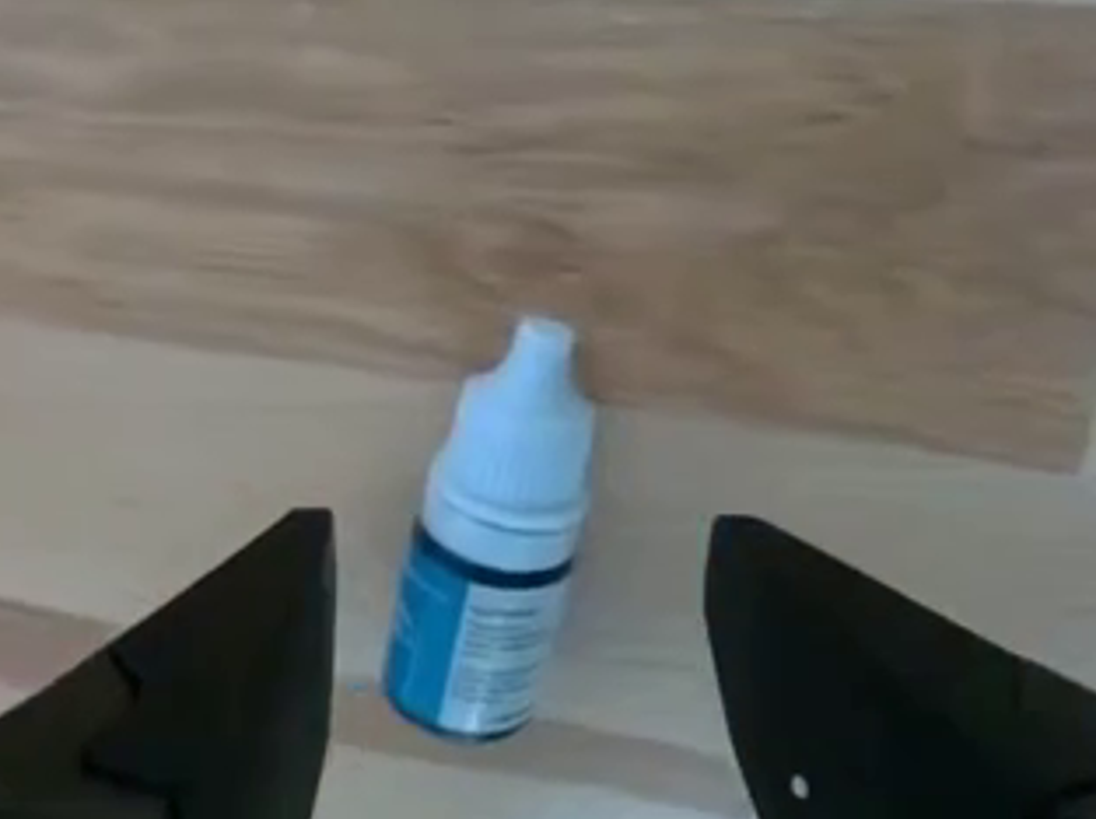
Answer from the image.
<question>Guess the length of the small bottle. Measure in mm. Roughly is fine. Return JSON.</question>
<answer>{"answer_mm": 48}</answer>
<question>Looking at this photo, what's the depth of the small bottle? Measure in mm. Roughly is fine. Return JSON.</question>
<answer>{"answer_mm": 122}</answer>
<question>How wide must the gripper open to fit around the small bottle? Measure in mm. Roughly is fine. Return JSON.</question>
<answer>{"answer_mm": 17}</answer>
